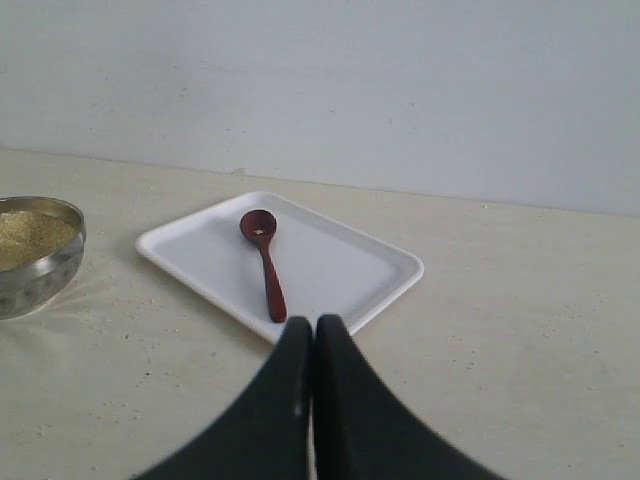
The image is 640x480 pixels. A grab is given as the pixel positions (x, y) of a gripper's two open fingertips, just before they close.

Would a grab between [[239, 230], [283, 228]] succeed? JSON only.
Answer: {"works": false, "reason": "off_balance"}

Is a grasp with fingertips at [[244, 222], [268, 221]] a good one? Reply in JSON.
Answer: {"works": false, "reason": "too_narrow"}

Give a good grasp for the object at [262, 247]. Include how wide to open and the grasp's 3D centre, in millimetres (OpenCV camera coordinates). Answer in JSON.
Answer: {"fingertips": [[250, 264], [281, 263]], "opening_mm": 32, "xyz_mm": [-53, 46, 508]}

